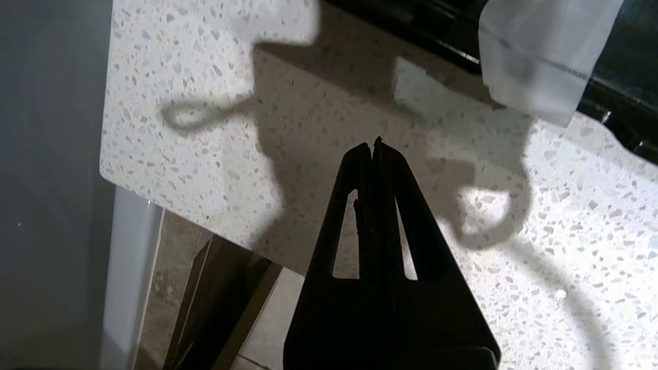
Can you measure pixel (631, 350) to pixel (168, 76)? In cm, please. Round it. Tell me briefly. A string stretched from pixel (631, 350) to pixel (168, 76) would measure 27 centimetres.
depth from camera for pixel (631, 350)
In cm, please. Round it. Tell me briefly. In this image, the depth of pixel (631, 350) is roughly 20 centimetres.
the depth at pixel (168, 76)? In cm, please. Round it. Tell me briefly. In this image, the depth of pixel (168, 76) is roughly 19 centimetres.
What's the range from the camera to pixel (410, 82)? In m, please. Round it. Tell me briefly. From the lens, pixel (410, 82) is about 0.16 metres away.
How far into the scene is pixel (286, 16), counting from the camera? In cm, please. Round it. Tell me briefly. Pixel (286, 16) is at a depth of 16 centimetres.
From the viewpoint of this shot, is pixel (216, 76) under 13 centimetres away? nope
